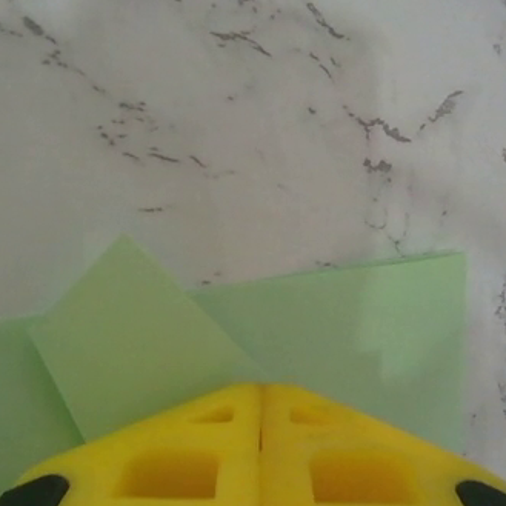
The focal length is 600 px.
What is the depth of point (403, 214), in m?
0.111
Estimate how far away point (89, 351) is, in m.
0.078
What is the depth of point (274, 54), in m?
0.091
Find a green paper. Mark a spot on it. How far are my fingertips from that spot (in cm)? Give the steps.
Where the fingertips would meet: at (260, 416), depth: about 9.5 cm
Green paper: at (128, 349), depth: about 8.1 cm
Ahead = object depth - fingertip depth = 8.1 - 9.5 = -1.4 cm
Right of the fingertips: about -1.8 cm
Down from the fingertips: about -1.3 cm
Total distance = sqrt(ahead^2 + right^2 + down^2) = sqrt((-1.4)^2 + (-1.8)^2 + (-1.3)^2) = 2.6 cm
